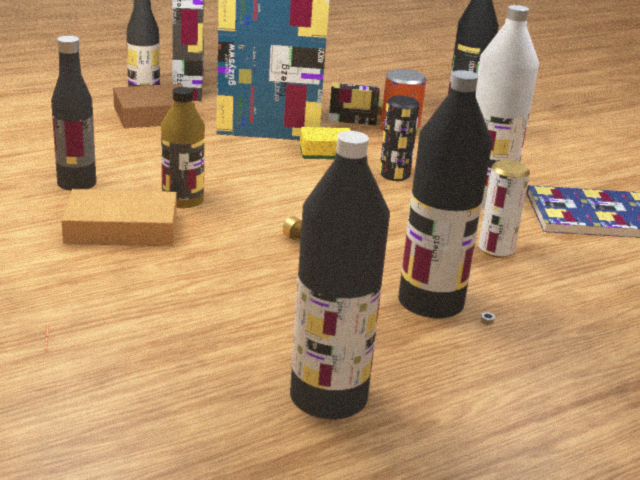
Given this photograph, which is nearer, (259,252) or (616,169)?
(259,252)

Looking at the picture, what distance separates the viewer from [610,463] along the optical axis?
97.7 centimetres

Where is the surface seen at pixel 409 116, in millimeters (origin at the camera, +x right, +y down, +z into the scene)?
(143, -198, 1492)

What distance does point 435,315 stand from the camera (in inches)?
46.98

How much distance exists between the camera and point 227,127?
166.2 centimetres

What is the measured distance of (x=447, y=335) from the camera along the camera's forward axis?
1163 mm

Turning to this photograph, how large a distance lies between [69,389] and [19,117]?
0.804m

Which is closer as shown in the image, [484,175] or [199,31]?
[484,175]

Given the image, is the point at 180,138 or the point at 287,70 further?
the point at 287,70

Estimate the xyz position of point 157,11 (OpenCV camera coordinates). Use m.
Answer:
(-0.406, -0.571, 2.327)

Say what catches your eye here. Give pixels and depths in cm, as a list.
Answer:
- sponge (319, 142): 159.1 cm
- bottle (73, 121): 138.2 cm

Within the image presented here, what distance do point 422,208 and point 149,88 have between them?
786mm

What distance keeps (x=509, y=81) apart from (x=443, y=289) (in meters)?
0.382

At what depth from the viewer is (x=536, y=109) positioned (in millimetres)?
1900

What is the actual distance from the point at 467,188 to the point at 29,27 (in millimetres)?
1398

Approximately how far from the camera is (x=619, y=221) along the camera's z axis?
4.730ft

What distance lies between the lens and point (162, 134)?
1371 millimetres

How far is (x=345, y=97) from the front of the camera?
5.702 feet
